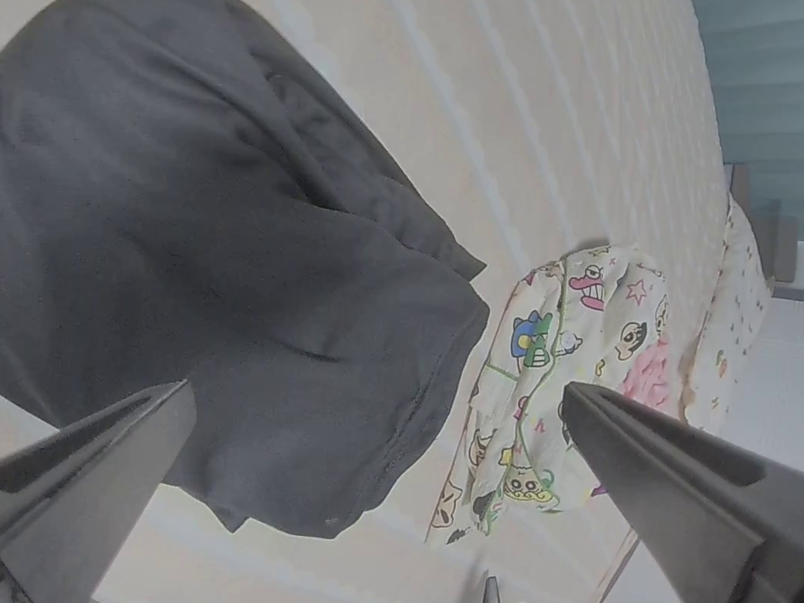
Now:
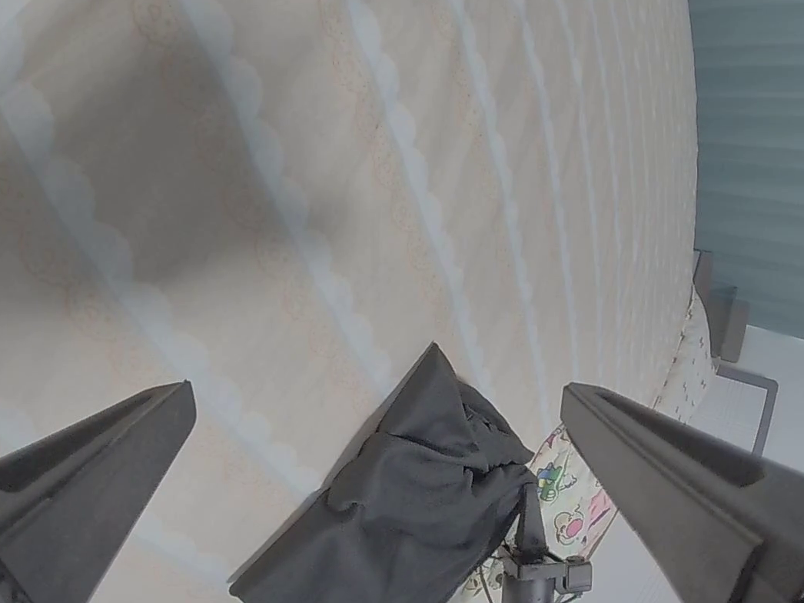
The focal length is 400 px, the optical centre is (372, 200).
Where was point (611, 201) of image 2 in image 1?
out of view
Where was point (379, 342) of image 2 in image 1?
out of view
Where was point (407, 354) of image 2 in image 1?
out of view
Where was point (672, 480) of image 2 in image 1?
on the gripper
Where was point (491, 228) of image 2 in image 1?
out of view
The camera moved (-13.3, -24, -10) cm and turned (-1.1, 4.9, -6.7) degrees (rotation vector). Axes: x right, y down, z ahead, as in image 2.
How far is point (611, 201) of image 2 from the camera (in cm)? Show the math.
In image 1: out of view, so can't triangulate
Depth by eye ≈ 46.2 cm
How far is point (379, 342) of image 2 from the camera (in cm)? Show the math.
In image 1: out of view, so can't triangulate
Depth by eye ≈ 23.0 cm
